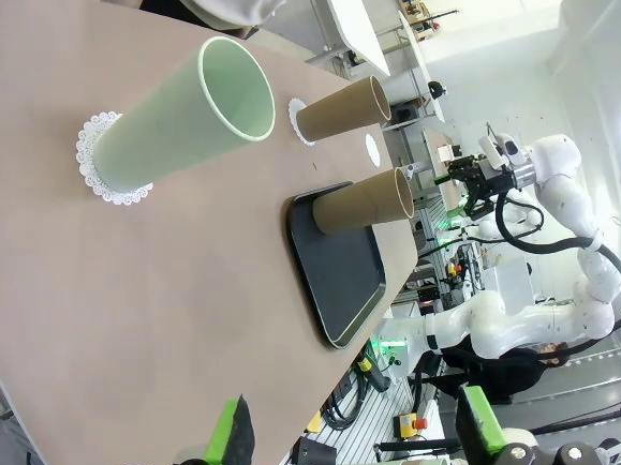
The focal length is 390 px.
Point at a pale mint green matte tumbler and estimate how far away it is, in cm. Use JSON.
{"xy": [210, 108], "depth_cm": 22.8}
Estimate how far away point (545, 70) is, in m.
4.435
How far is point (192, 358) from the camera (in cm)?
36.5
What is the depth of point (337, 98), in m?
0.634
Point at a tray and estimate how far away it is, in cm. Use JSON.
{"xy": [339, 264], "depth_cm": 71.3}
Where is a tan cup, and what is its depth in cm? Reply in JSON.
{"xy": [356, 106], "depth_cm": 61.9}
